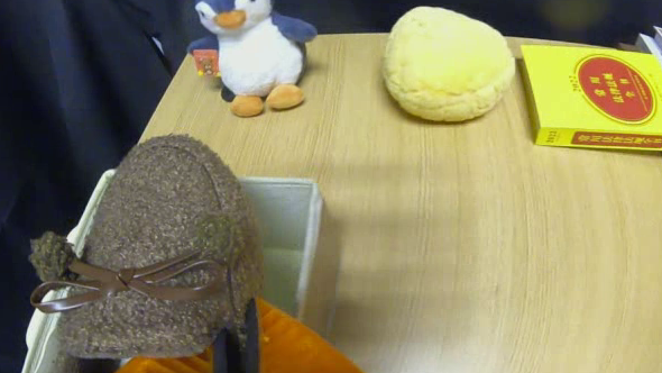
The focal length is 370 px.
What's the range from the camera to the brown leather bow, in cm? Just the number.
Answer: 12.0
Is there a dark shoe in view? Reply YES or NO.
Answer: NO.
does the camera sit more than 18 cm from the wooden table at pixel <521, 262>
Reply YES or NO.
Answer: YES.
